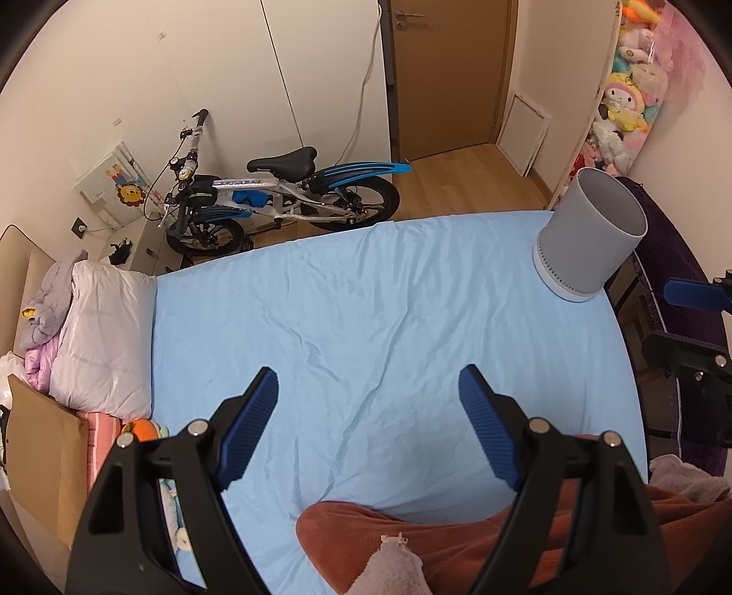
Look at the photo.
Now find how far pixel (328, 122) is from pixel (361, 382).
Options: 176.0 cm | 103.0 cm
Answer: 103.0 cm
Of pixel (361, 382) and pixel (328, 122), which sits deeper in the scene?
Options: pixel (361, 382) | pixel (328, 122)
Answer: pixel (328, 122)
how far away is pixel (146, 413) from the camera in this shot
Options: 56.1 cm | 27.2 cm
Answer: 56.1 cm
